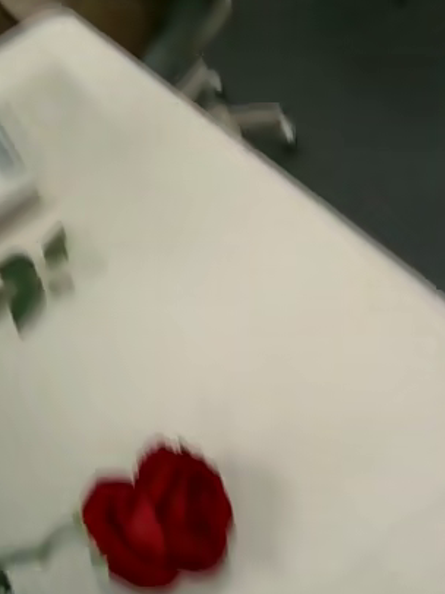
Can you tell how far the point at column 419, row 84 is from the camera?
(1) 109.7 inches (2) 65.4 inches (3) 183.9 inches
2
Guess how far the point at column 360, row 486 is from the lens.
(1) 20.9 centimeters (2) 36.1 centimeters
2
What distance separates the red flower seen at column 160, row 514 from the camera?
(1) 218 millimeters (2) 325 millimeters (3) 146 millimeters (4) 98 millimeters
2
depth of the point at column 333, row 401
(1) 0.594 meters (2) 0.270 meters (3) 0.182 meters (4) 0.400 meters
4
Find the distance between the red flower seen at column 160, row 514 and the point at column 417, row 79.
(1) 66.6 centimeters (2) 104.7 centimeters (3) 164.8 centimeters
3
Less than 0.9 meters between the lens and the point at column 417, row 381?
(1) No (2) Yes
2
